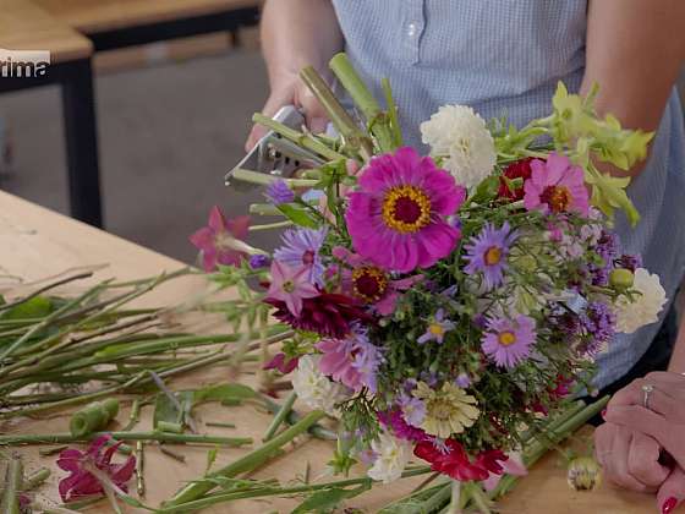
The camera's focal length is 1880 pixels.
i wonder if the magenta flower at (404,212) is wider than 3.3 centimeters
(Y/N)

Y.

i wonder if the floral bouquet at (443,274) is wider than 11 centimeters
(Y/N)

Y.

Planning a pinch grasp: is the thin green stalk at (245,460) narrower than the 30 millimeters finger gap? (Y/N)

Y.

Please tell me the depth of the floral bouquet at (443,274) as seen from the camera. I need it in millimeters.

Depth: 1219 millimeters.

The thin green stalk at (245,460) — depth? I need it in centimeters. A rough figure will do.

Roughly 145 centimeters.

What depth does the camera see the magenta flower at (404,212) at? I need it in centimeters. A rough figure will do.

Maybe 117 centimeters.

